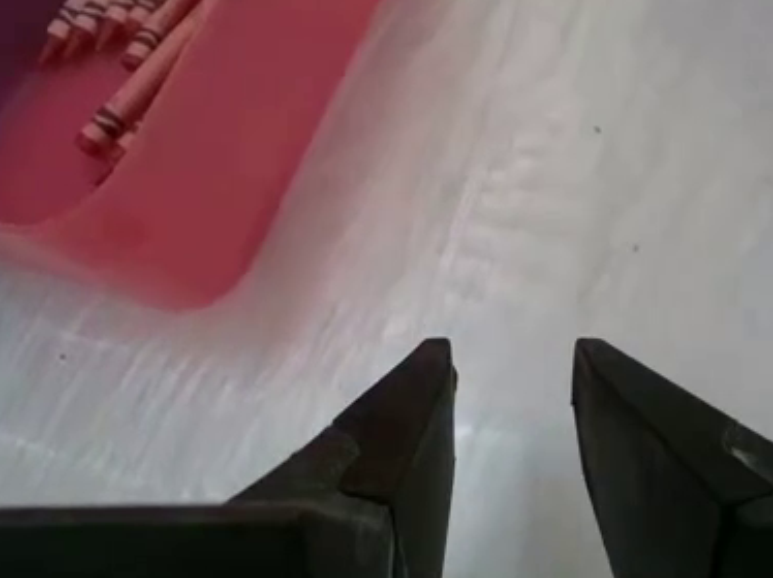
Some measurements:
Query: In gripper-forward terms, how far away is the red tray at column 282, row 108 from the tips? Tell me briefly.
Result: Approximately 0.087 metres.
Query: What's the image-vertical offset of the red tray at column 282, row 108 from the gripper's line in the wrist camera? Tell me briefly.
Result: Looks like 0.032 metres up.
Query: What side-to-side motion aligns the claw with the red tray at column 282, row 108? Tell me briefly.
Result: Best guess: 0.056 metres to the left.
